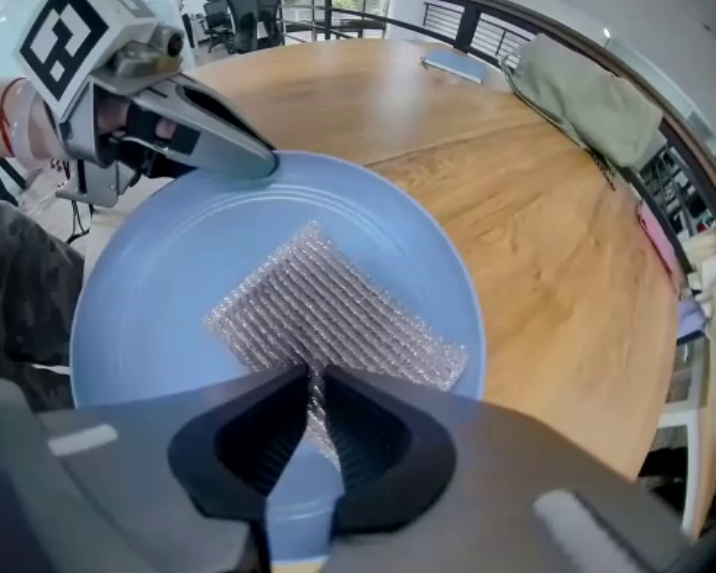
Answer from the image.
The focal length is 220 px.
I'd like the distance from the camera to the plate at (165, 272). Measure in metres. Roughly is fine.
The depth is 0.12 metres.
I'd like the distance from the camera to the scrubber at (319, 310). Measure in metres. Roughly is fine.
The depth is 0.13 metres.
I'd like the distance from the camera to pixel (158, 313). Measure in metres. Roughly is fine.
The depth is 0.11 metres.
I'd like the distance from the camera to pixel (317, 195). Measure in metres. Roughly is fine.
The depth is 0.15 metres.
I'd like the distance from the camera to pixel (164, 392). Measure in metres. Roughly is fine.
The depth is 0.10 metres.
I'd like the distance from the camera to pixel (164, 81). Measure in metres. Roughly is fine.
The depth is 0.07 metres.
